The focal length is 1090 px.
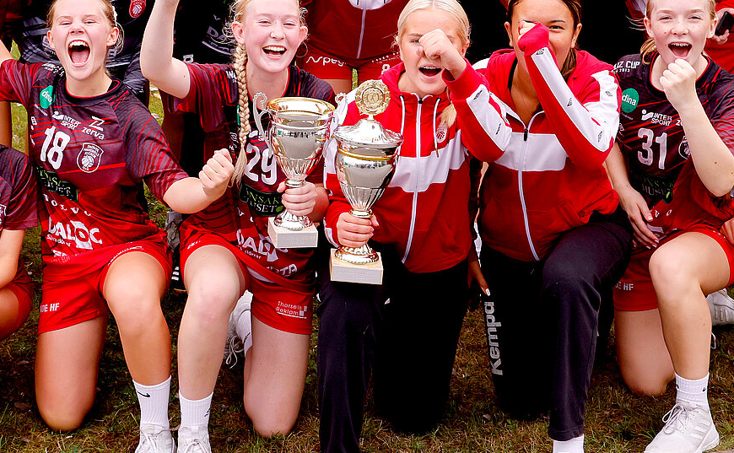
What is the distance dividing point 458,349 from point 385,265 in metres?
1.10

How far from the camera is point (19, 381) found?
14.9ft

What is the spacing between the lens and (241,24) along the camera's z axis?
3.97 metres

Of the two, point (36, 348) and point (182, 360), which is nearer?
point (182, 360)

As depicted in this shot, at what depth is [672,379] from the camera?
15.3 ft

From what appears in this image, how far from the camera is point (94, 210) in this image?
4152 millimetres

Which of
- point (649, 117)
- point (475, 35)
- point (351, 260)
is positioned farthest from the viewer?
point (475, 35)

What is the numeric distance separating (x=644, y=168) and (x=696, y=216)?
0.90 feet

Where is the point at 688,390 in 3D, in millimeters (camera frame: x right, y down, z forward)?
(1178, 595, 4117)

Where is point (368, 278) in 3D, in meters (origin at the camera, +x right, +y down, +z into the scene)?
(0.00, 0.17, 3.60)

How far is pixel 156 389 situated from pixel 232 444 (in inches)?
16.4

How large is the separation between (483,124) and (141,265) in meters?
1.38

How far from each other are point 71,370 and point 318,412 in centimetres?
97

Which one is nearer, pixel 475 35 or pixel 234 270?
pixel 234 270

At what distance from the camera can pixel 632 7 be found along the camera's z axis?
15.8 feet

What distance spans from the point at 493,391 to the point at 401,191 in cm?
117

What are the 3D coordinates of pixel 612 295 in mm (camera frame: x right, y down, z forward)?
(1024, 284, 4633)

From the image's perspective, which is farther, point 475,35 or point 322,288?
point 475,35

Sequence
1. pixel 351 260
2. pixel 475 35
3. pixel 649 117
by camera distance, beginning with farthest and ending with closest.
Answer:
pixel 475 35 → pixel 649 117 → pixel 351 260

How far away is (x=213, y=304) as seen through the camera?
3876 millimetres

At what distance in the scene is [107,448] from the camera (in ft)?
13.5

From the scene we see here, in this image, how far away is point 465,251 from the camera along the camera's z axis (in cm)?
405

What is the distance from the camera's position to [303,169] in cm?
371
